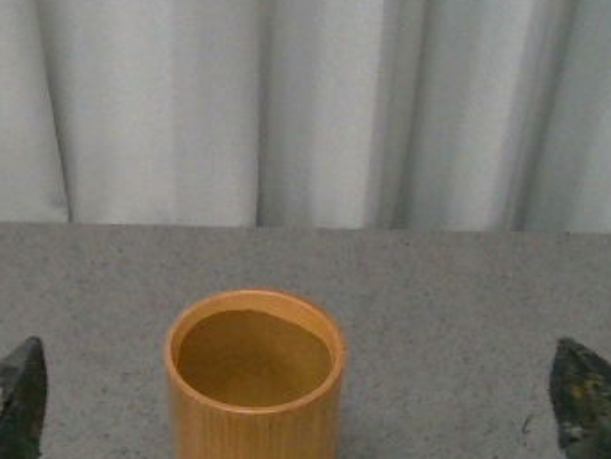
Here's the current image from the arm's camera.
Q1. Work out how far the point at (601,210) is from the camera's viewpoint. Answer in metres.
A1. Depth: 0.691m.

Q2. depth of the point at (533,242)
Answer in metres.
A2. Roughly 0.655m.

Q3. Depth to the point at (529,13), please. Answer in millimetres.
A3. Roughly 568mm from the viewpoint.

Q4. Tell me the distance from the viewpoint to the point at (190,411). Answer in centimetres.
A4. About 32.5cm.

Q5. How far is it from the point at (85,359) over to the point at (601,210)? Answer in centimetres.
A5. approx 48.3cm

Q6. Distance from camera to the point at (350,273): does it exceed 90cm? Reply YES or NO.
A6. NO

